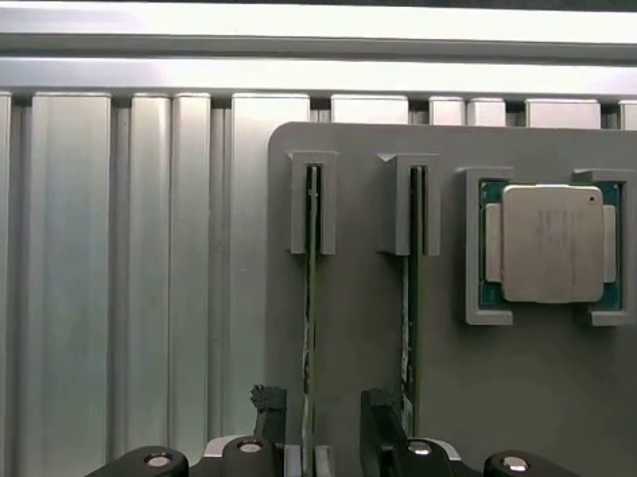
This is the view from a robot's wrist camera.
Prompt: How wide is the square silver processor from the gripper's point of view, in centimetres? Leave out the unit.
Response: 3.8

